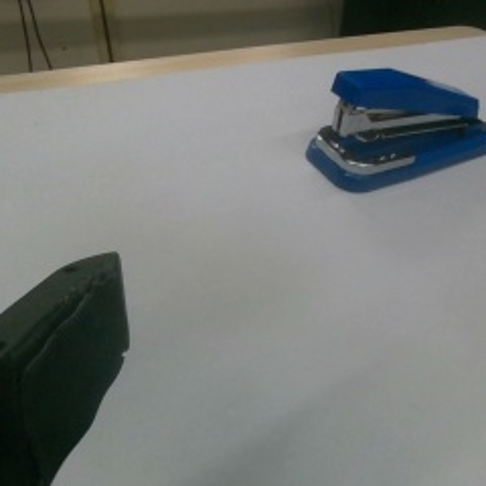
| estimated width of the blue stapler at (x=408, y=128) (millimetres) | 66 |
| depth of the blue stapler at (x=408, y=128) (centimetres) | 27.5 |
